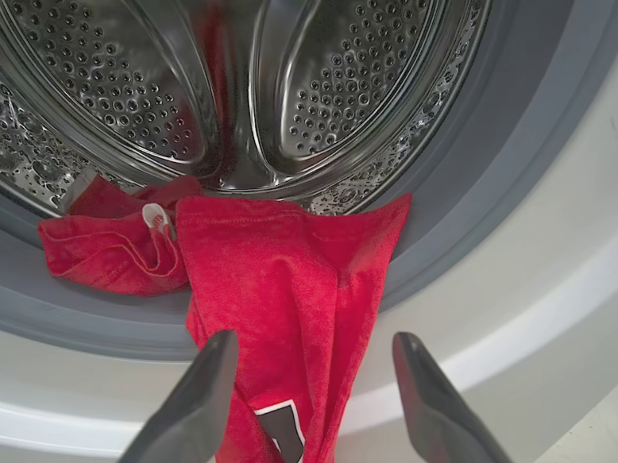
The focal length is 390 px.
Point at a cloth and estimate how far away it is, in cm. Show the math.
Pixel: (109, 243)
Opposite edges: (40, 236), (174, 236)
Span in the image = 174 − 40 = 134 px
Physical span ≈ 6.7 cm
Depth = focal length × physical span / span in the image = 390 × 6.7 / 134 = 19.5 cm
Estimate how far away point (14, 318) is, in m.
0.18
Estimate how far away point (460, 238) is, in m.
0.17
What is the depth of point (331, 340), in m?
0.17
